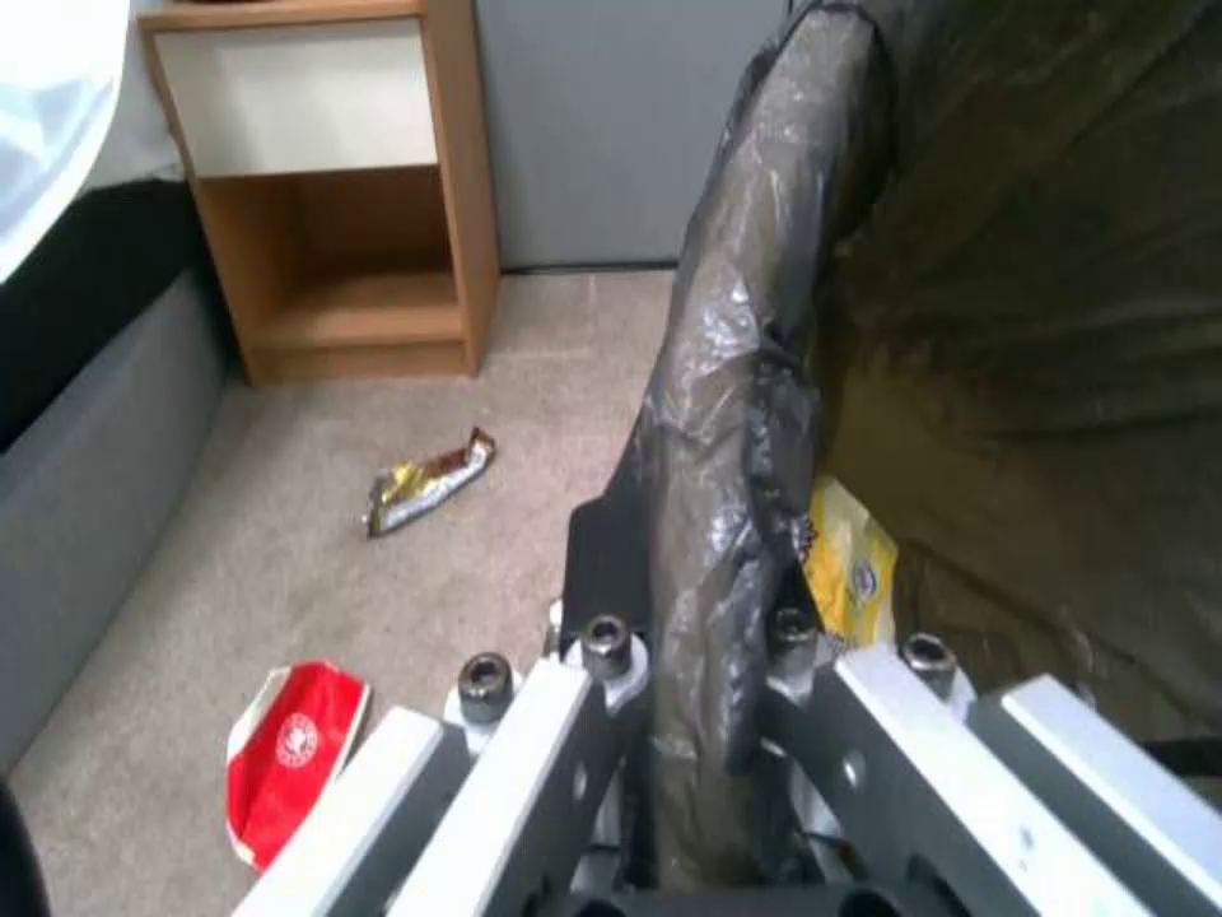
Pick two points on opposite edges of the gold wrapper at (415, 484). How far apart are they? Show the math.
Physical size ~ 18.8 cm
Opposite edges: (366, 512), (494, 442)
Apparent size = sqrt((494 - 366)**2 + (512 - 442)**2) = 146 px
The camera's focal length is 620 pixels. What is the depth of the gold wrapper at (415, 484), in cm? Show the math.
Depth = focal length * physical size / apparent size = 620 * 18.8 / 146 = 79.8 cm
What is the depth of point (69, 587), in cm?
67.1
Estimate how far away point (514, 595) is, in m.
0.73
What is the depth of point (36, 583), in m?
0.64
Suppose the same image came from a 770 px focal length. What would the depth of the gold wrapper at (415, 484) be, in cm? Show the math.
Depth = focal length * physical size / apparent size = 770 * 18.8 / 146 = 99.2 cm
